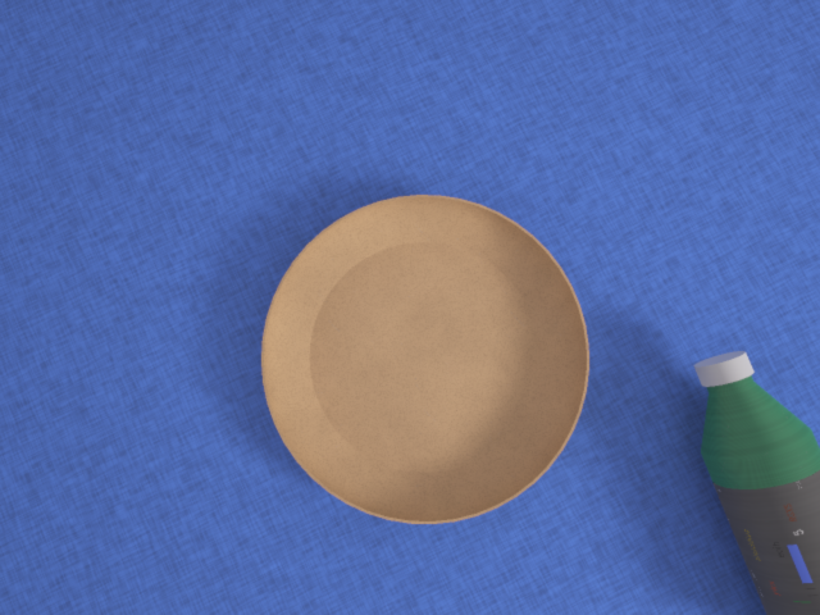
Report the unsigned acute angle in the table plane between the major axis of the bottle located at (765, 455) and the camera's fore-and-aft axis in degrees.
20
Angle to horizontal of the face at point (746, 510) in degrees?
65
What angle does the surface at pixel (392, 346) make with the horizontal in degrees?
0
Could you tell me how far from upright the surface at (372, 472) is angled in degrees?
62
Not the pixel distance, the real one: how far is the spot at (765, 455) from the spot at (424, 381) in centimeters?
20
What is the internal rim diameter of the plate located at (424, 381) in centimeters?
21
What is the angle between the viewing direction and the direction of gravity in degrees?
6
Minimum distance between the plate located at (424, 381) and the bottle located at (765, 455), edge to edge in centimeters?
7
